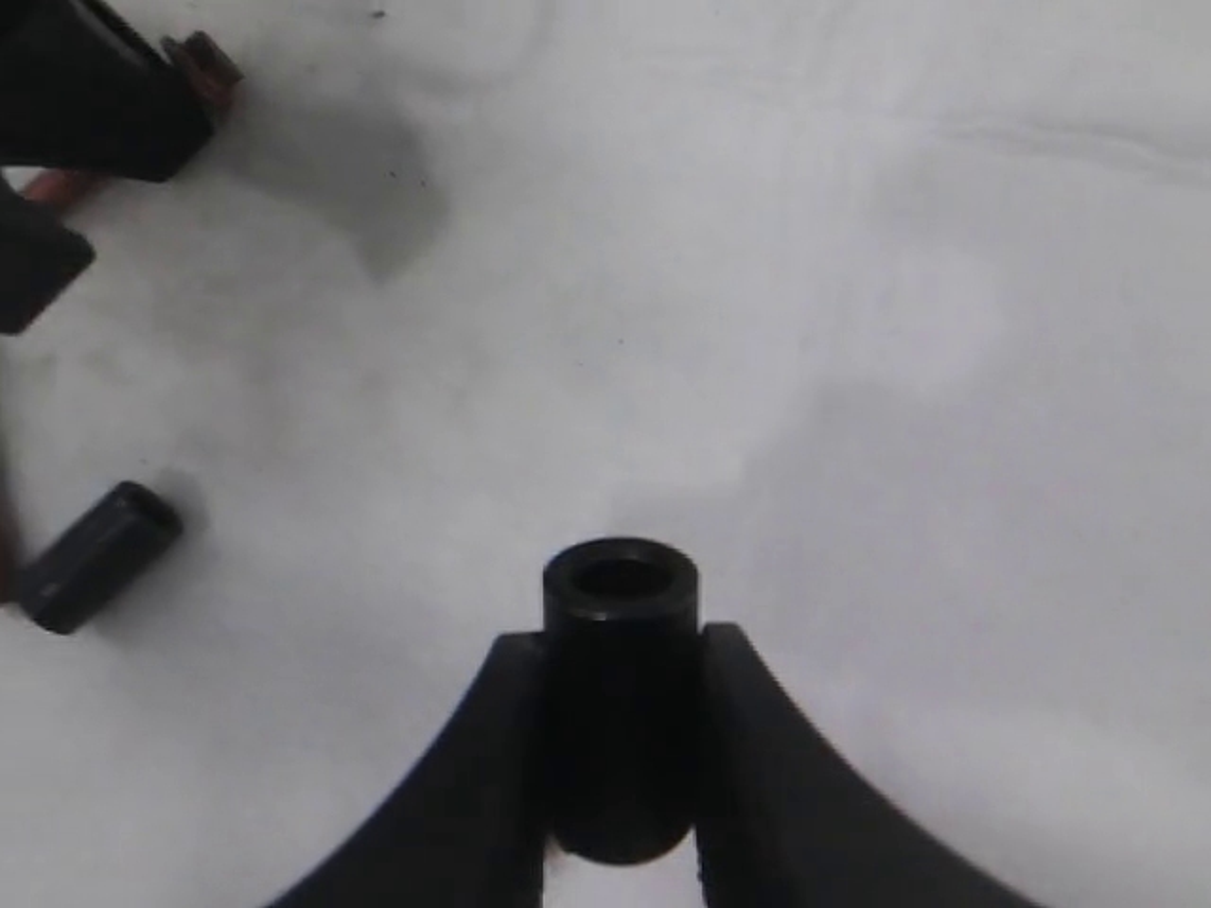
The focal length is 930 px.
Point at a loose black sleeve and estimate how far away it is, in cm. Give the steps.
Location: (97, 555)
Edges: (70, 528), (123, 587)
Span in pixels = √((123 - 70)² + (587 - 528)²) = 79 px
Real span ≈ 1.8 cm
Depth = focal length × real span / span in pixels = 930 × 1.8 / 79 = 21.2 cm
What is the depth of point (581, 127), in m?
0.225
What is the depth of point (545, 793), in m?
0.101
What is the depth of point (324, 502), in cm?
22.0
